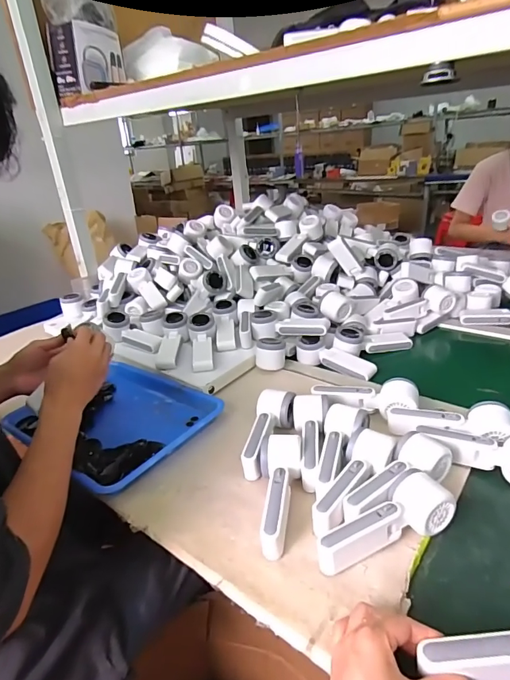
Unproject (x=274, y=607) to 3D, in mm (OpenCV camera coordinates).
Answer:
(20, 272, 430)

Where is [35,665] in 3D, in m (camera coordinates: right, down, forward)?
(-0.262, 0.388, 0.504)

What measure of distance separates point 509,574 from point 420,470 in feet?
0.437

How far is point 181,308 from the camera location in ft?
3.314

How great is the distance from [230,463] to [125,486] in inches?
5.98

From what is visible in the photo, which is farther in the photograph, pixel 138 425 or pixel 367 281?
pixel 367 281

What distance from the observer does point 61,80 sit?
104.6 cm

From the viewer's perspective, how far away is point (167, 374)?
823 mm

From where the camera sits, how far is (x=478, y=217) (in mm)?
1667

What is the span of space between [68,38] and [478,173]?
143.8 cm

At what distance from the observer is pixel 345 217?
51.92 inches

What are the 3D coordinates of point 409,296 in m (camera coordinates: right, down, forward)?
(0.354, -0.099, 0.971)

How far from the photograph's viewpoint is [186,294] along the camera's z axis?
3.550ft

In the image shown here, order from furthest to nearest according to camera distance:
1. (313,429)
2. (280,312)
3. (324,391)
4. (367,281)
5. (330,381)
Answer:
1. (367,281)
2. (280,312)
3. (330,381)
4. (324,391)
5. (313,429)

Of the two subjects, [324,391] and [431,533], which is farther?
[324,391]

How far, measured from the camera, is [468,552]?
1.521ft

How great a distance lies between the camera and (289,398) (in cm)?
67.0

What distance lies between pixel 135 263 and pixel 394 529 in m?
0.915

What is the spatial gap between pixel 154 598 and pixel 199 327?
50.0cm

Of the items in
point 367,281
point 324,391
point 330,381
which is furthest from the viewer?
point 367,281

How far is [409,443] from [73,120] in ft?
3.640

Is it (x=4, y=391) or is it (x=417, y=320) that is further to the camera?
(x=417, y=320)

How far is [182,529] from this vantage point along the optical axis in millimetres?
529
